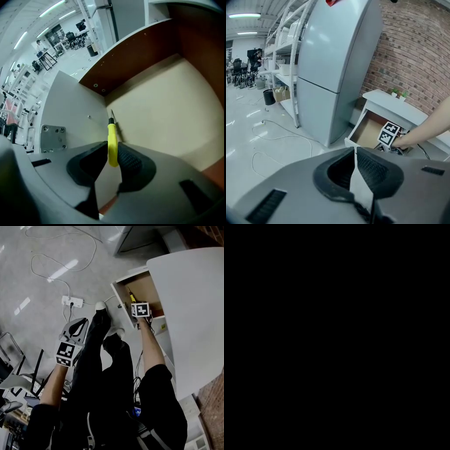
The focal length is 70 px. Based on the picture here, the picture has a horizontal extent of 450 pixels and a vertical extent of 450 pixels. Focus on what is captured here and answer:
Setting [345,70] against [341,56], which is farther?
[345,70]

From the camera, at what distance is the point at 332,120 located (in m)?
0.602

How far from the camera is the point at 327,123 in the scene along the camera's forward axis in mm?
629

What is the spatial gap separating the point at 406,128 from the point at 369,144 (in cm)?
25.9

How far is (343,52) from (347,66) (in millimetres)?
99

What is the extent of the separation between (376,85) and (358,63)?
0.447 metres

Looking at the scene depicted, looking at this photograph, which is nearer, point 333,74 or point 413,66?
point 333,74

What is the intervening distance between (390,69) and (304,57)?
879 millimetres

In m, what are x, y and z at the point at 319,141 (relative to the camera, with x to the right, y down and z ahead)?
(-0.236, 0.356, 0.872)

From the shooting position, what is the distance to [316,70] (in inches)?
19.29

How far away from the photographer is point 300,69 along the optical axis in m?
0.602

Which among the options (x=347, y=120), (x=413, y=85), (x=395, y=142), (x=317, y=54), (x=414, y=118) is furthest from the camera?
(x=347, y=120)

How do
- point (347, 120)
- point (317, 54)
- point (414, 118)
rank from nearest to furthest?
point (414, 118), point (317, 54), point (347, 120)

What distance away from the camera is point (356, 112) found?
1058 mm

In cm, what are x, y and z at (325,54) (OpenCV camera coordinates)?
(-9.3, -36.1, 40.5)

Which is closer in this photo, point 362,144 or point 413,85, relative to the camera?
point 362,144

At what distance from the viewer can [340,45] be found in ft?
1.090

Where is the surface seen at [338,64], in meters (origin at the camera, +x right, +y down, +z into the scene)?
(-0.008, -0.272, 0.383)

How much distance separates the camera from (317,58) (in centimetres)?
45.3

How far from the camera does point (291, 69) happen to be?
60.9cm

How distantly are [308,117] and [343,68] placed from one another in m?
0.608

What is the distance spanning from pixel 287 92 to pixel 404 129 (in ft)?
5.157

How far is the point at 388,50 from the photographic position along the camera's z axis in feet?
1.845
